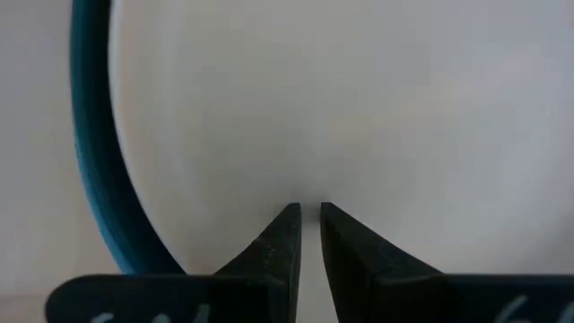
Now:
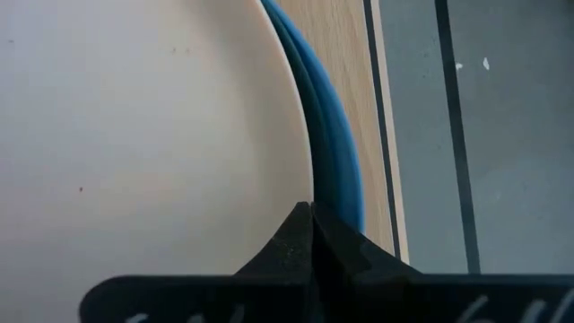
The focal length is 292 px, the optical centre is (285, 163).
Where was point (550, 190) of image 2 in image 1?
out of view
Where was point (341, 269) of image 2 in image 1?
on the gripper
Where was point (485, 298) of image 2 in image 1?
on the gripper
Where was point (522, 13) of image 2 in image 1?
out of view
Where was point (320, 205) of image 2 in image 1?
on the gripper
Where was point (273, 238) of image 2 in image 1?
on the gripper
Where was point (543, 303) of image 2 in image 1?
on the gripper
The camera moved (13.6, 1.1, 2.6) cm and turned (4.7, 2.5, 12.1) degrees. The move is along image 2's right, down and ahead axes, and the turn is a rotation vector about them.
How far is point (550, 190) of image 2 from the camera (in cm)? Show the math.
Match in image 1: out of view, so can't triangulate
Estimated depth ≈ 147.6 cm
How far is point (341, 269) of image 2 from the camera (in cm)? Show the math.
Match in image 1: it moves with the camera, so can't triangulate
Estimated depth ≈ 6.6 cm
